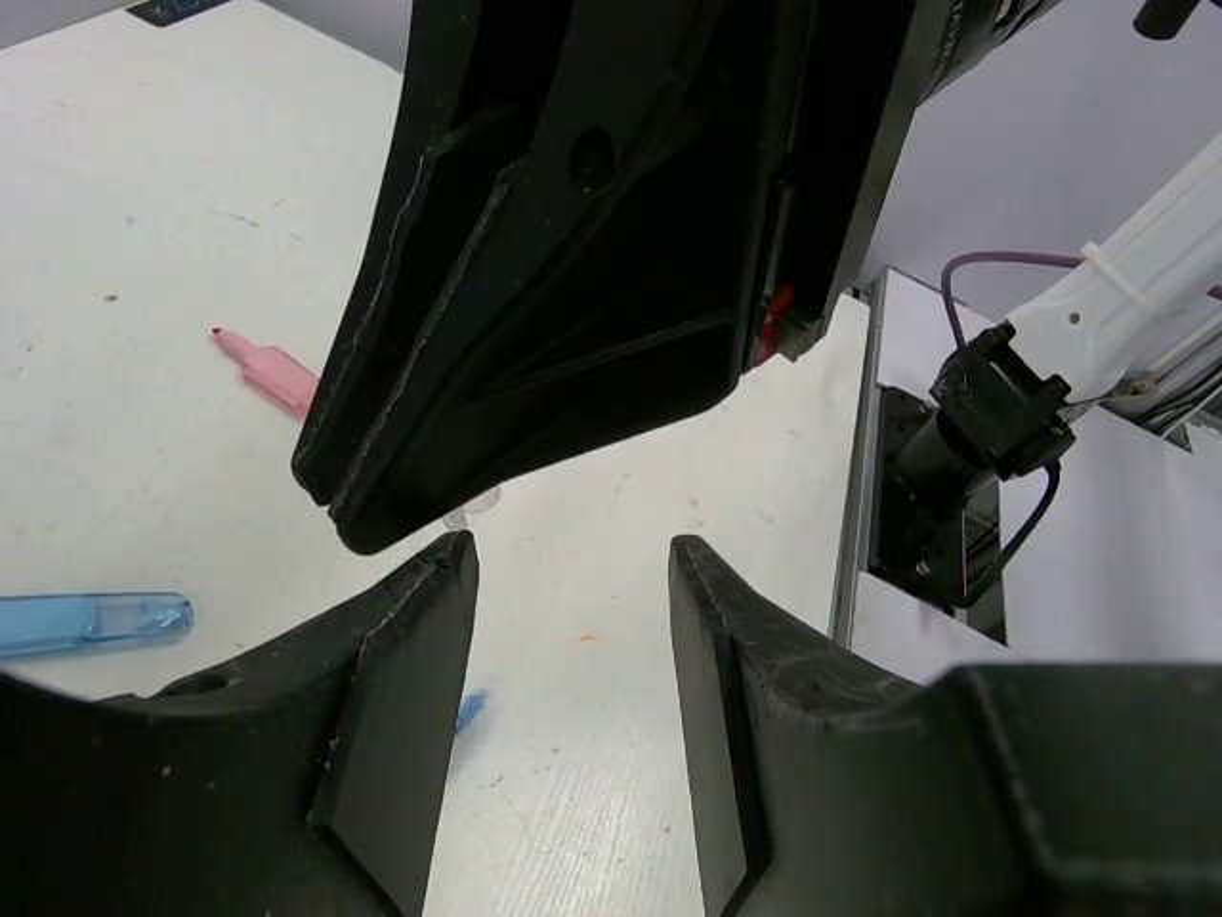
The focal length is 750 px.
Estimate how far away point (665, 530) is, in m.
0.47
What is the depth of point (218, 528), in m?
0.38
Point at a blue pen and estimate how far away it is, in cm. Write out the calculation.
Position in the image: (41, 625)
Edges: (96, 594), (97, 647)
Size in the image = √((97 − 96)² + (647 − 594)²) = 53 px
Real size ≈ 2.4 cm
Distance = focal length × real size ÷ size in the image = 750 × 2.4 ÷ 53 = 34.0 cm
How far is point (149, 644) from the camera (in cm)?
33.7
